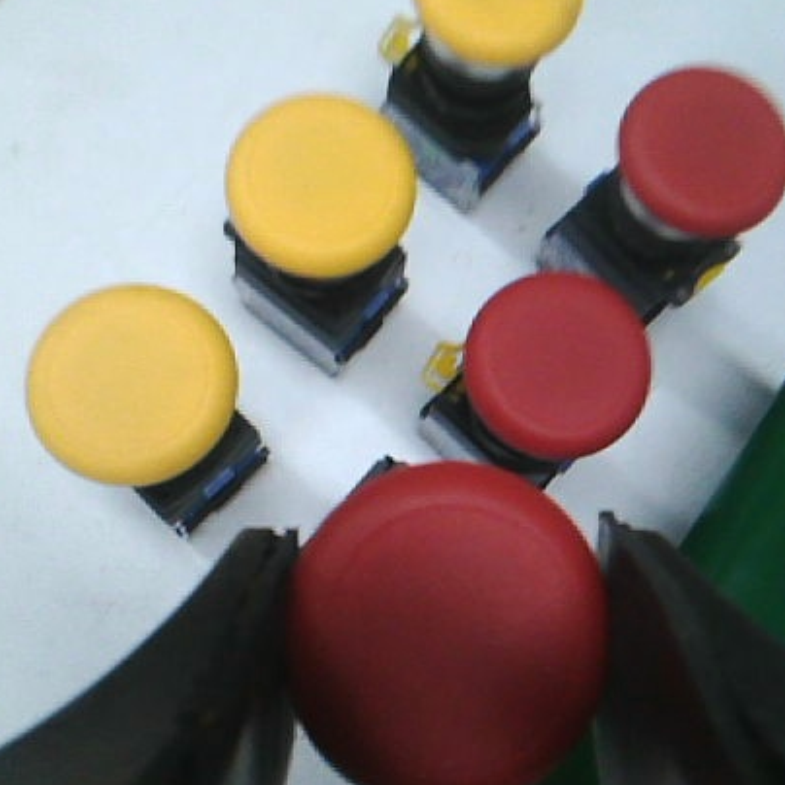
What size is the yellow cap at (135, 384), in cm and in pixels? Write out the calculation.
True span ≈ 3.8 cm
Opposite edges: (28, 373), (236, 396)
Span in the image = √((236 - 28)² + (396 - 373)²) = 209 px
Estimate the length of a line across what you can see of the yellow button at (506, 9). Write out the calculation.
True span ≈ 3.6 cm
Opposite edges: (418, 9), (580, 9)
Span in the image = 580 - 418 = 162 px
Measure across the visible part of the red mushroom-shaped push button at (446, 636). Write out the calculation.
True span ≈ 3.7 cm
Opposite edges: (290, 636), (605, 636)
Span in the image = 605 - 290 = 315 px
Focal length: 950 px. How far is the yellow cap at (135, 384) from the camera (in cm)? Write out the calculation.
Depth = focal length × true span / span in the image = 950 × 3.8 / 209 = 17.3 cm
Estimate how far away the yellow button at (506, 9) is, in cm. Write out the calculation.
Depth = focal length × true span / span in the image = 950 × 3.6 / 162 = 21.1 cm
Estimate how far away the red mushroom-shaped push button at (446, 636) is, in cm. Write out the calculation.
Depth = focal length × true span / span in the image = 950 × 3.7 / 315 = 11.2 cm
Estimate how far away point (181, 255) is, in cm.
26.6
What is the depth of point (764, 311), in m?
0.282
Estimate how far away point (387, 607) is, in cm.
11.0
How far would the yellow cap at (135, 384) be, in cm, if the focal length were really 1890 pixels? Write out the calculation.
Depth = focal length × true span / span in the image = 1890 × 3.8 / 209 = 34.4 cm
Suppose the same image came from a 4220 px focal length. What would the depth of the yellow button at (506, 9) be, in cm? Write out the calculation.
Depth = focal length × true span / span in the image = 4220 × 3.6 / 162 = 93.8 cm
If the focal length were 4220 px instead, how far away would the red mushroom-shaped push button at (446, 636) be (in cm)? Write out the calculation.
Depth = focal length × true span / span in the image = 4220 × 3.7 / 315 = 49.6 cm
